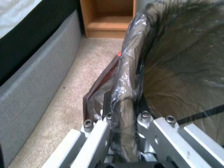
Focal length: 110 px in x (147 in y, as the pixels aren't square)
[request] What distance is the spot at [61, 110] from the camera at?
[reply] about 574mm
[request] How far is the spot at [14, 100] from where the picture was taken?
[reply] about 416mm
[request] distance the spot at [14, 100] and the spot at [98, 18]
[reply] about 832mm
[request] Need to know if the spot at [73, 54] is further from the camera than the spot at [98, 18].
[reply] no
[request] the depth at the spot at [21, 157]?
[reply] about 449mm
